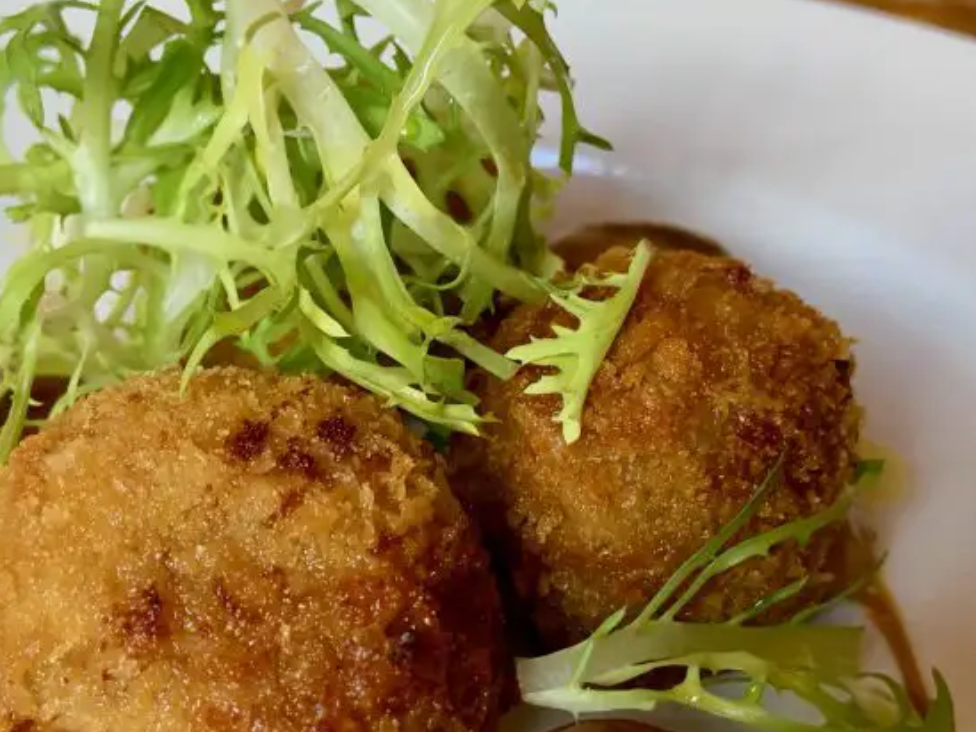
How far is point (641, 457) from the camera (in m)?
0.151
